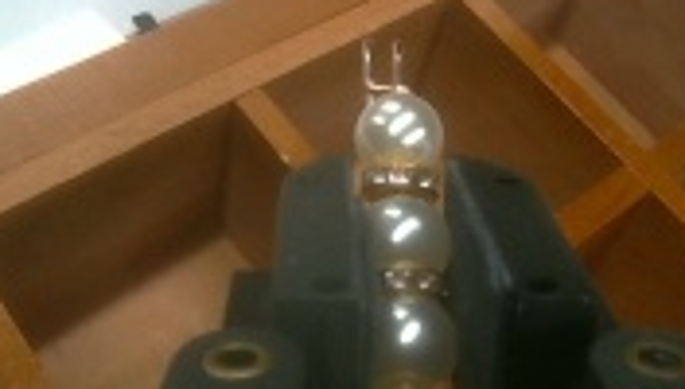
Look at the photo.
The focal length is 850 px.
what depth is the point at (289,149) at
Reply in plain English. It's 0.164m away.
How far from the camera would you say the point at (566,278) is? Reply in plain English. Approximately 0.080m.
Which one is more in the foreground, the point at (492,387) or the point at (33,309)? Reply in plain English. It looks like the point at (492,387) is nearer.
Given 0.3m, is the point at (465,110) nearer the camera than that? yes
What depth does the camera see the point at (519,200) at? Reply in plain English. Its depth is about 0.095m.
